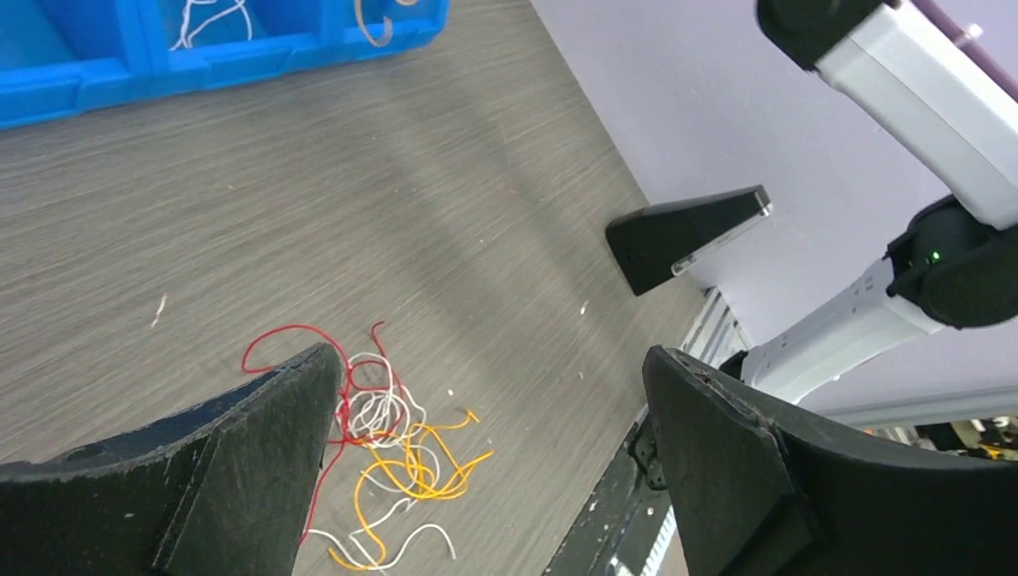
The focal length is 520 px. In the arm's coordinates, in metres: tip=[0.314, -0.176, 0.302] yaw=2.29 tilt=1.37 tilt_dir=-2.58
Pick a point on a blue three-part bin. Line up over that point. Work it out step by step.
Blue three-part bin: at (90, 78)
Going straight down, the gripper lands at: (238, 459)
Gap right in the picture ≈ -0.144 m
Gap up in the picture ≈ 0.207 m
Picture right, in the arm's axes = (cos(yaw), sin(yaw)) = (cos(2.29), sin(2.29)) = (-0.659, 0.752)
Picture up, in the arm's axes = (-sin(yaw), cos(yaw)) = (-0.752, -0.659)
Move = gap right · picture right + gap up · picture up = -0.144 · (-0.659, 0.752) + 0.207 · (-0.752, -0.659) = (-0.061, -0.245) m
New position = tip + move = (0.314, -0.176) + (-0.061, -0.245) = (0.253, -0.421) m
Distance to move = √((-0.061)² + (-0.245)²) = 0.252 m
Lined up before the move (within 0.02 m)? 0.252 ≥ 0.02, so no
